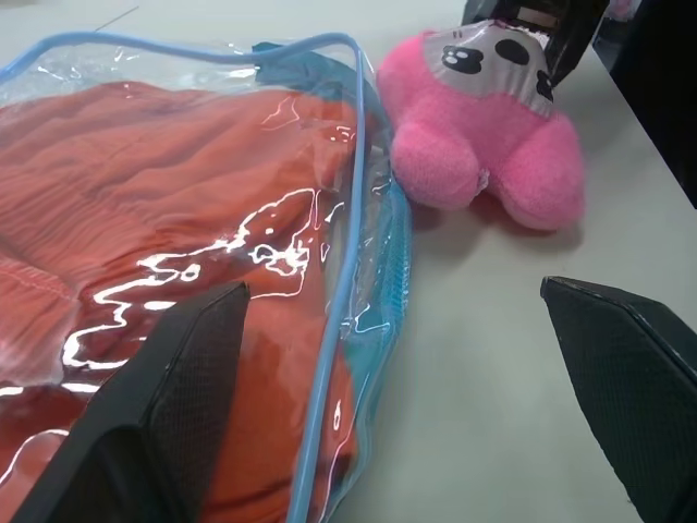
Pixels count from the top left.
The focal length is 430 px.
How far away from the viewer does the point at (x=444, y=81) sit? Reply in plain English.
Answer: I'd estimate 6.5 inches.
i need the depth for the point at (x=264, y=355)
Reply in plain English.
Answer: It's about 4.1 inches away.
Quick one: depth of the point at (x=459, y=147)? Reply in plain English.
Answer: The depth is 6.2 inches.
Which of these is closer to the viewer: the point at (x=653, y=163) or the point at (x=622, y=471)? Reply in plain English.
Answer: It looks like the point at (x=622, y=471) is nearer.
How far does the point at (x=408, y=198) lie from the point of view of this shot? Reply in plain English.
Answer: Roughly 6.7 inches.
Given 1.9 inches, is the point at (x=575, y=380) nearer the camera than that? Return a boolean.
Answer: false
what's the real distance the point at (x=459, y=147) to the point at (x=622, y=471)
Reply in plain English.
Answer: Approximately 4.6 inches.
